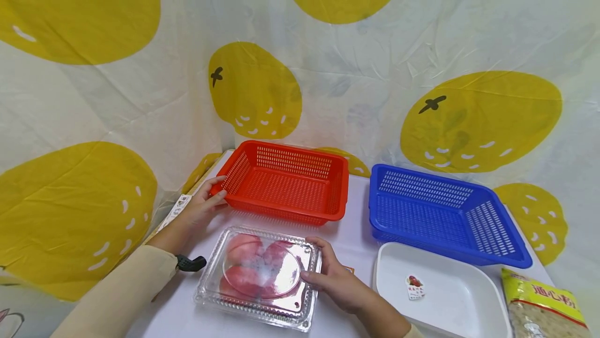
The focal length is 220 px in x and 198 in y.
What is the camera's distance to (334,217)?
517mm

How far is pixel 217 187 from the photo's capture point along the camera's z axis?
0.581 m

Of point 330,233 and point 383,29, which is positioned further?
point 330,233

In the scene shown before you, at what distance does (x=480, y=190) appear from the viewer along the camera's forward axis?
635 millimetres

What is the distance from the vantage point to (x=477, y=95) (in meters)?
0.516

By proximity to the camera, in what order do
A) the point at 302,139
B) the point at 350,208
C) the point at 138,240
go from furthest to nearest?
the point at 302,139 > the point at 350,208 > the point at 138,240

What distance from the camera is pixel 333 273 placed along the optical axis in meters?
0.405

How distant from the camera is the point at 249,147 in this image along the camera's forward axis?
728 mm

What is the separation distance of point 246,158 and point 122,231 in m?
0.378

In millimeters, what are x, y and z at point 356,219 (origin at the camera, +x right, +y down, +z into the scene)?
(181, 167, 641)

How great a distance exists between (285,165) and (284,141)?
9.5cm

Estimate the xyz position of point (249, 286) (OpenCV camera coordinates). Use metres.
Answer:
(-0.086, 0.250, 0.419)

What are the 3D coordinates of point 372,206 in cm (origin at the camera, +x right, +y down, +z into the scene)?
(19.4, 10.6, 55.0)

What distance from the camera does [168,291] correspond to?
46.9 cm

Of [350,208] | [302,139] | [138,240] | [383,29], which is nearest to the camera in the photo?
[383,29]

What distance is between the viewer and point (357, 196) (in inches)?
27.80

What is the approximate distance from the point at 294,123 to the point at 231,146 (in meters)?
0.293

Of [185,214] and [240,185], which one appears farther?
[240,185]

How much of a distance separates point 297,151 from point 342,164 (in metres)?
0.155

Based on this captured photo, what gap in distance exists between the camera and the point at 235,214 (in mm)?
638

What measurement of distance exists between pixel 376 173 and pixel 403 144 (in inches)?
5.01

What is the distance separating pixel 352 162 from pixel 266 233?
41.6 centimetres
